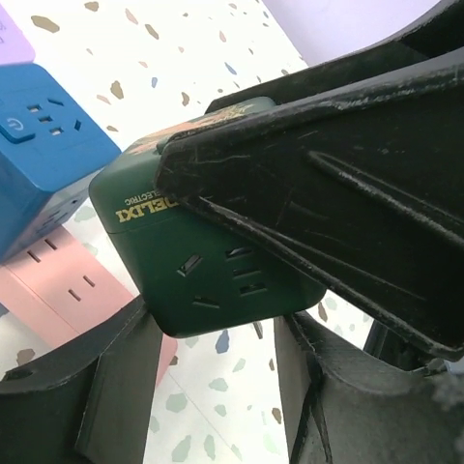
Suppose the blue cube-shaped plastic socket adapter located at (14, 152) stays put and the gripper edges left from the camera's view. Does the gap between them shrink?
yes

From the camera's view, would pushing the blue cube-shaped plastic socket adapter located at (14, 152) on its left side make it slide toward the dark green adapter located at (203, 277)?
yes

